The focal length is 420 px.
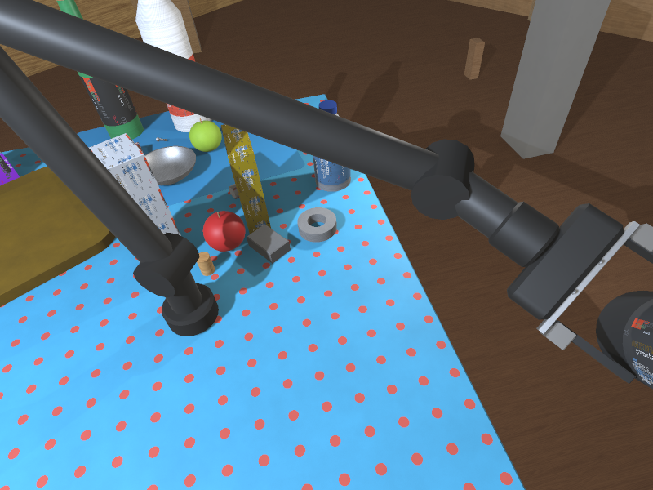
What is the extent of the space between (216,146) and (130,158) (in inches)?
14.03

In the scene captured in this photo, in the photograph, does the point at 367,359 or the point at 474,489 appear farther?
the point at 367,359

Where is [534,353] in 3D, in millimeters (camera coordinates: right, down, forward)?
(681, 354, 1381)

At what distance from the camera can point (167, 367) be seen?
0.56 metres

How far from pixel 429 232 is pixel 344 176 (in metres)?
1.11

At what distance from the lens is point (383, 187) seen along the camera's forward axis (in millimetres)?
2023

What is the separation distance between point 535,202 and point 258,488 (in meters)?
1.80

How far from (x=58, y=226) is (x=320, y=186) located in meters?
0.48

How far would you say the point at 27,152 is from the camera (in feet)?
3.15

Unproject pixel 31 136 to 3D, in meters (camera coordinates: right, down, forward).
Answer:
(-0.278, -0.102, 0.397)

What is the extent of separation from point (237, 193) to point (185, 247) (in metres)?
0.27

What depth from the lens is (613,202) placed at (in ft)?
6.03

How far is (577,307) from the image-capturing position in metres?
1.49

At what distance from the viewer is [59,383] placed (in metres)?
0.55

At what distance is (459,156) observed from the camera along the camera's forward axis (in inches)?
16.03

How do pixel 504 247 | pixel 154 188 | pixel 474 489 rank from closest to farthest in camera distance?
pixel 504 247 → pixel 474 489 → pixel 154 188

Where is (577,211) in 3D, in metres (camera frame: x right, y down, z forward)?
(0.224, -0.030, 0.376)

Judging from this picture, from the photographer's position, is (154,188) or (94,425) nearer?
(94,425)

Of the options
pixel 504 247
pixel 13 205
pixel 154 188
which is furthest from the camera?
pixel 13 205

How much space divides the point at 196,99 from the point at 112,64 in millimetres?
71

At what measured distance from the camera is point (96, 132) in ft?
3.27

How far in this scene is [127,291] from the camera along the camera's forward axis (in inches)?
25.71

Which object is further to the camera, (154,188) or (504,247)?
(154,188)
